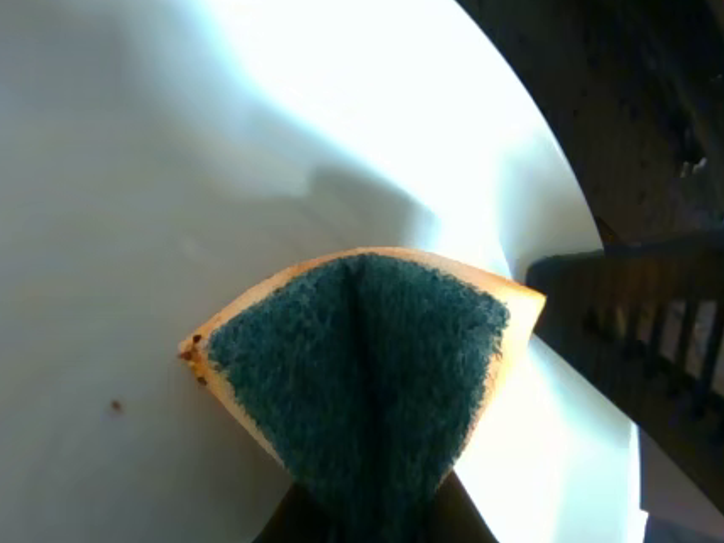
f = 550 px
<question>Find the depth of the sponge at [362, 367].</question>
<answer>It's roughly 8 cm from the lens.</answer>
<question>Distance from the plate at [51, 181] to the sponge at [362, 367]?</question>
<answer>The distance is about 5 cm.</answer>
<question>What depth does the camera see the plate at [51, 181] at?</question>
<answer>The depth is 8 cm.</answer>
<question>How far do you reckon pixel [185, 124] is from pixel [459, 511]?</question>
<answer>That's roughly 7 cm.</answer>
